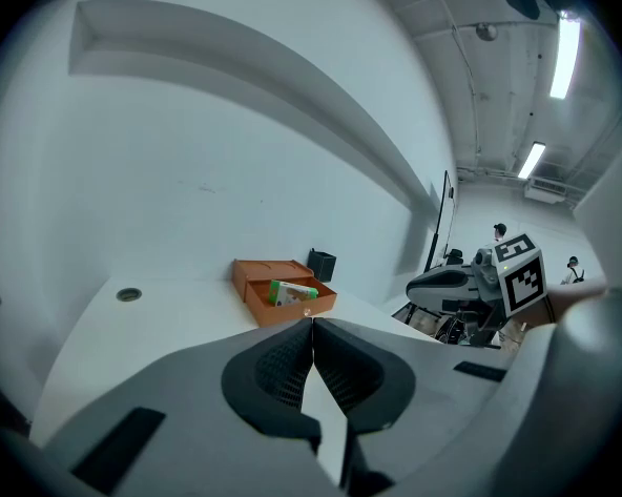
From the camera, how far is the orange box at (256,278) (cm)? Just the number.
55.8

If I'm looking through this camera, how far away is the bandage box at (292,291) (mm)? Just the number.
547

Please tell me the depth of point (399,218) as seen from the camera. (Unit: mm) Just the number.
1620

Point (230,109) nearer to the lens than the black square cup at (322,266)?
yes

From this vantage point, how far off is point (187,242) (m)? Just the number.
0.530

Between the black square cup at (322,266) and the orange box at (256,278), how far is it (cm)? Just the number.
39.6

